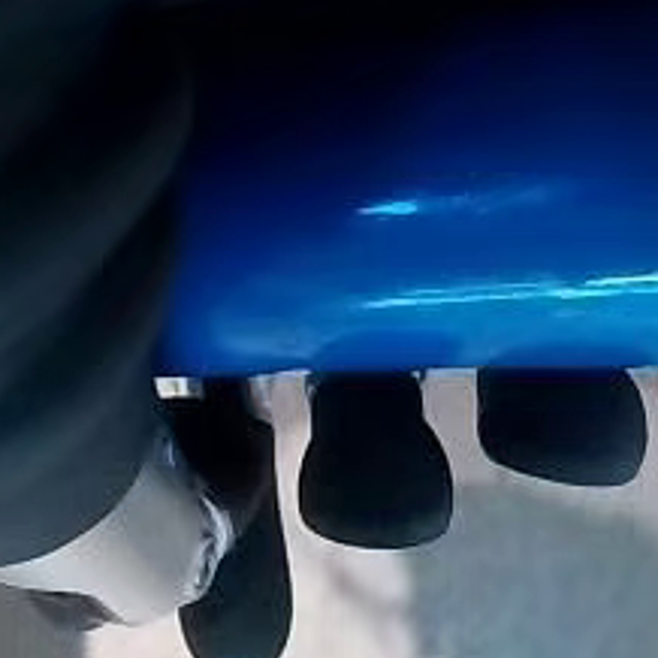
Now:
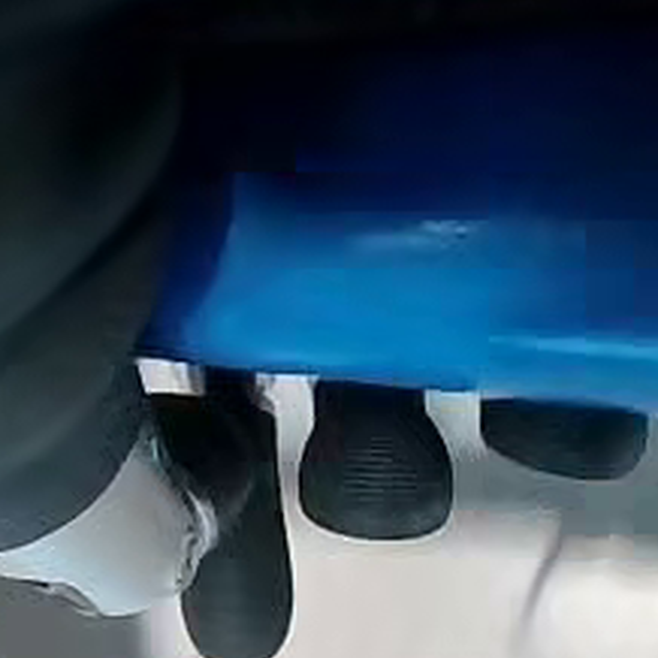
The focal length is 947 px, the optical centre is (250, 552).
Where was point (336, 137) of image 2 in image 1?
moved
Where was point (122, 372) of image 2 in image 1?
on the gripper
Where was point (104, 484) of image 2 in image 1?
on the gripper
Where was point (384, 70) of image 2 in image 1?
moved
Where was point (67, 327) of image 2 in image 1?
on the gripper
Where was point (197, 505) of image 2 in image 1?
on the gripper
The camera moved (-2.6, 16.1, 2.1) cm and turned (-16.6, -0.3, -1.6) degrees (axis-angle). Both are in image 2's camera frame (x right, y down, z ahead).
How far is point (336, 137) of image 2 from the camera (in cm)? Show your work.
Same point in image 1: it moved, so can't triangulate
Depth by eye ≈ 8.4 cm
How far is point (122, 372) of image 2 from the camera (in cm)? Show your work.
Same point in image 1: it moves with the camera, so can't triangulate
Depth by eye ≈ 7.7 cm
